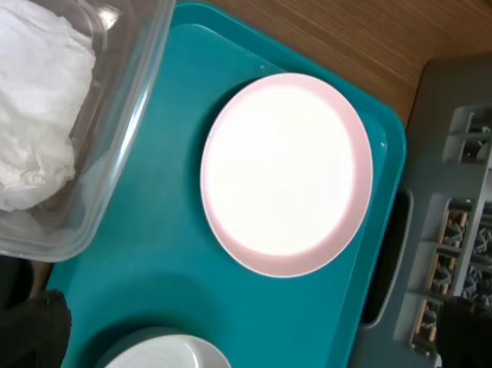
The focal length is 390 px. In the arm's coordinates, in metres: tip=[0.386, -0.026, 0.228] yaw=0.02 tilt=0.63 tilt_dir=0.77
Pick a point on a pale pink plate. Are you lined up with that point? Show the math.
Pale pink plate: pixel (286, 162)
Going straight down, the gripper lands at: (111, 205)
Gap right in the picture ≈ 0.159 m
Gap up in the picture ≈ 0.035 m
Picture right, in the arm's axes = (cos(yaw), sin(yaw)) = (cos(0.02), sin(0.02)) = (1.000, 0.020)
Picture up, in the arm's axes = (-sin(yaw), cos(yaw)) = (-0.020, 1.000)
Move = gap right × picture right + gap up × picture up = 0.159 × (1.000, 0.020) + 0.035 × (-0.020, 1.000) = (0.158, 0.038) m
Target = tip + move = (0.386, -0.026) + (0.158, 0.038) = (0.544, 0.012) m
Length of the move = √(0.158² + 0.038²) = 0.163 m
Lined up (within 0.02 m)? 0.163 ≥ 0.02, so no
